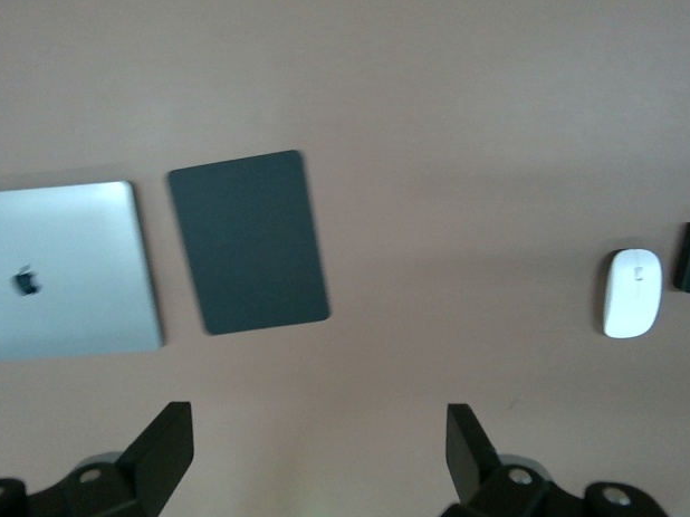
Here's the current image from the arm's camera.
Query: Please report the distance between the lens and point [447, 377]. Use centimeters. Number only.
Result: 55.9
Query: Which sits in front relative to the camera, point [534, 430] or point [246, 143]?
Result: point [246, 143]
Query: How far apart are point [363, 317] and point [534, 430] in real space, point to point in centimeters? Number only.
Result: 28.3
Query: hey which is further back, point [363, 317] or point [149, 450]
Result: point [363, 317]
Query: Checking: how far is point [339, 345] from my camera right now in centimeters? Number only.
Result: 55.0
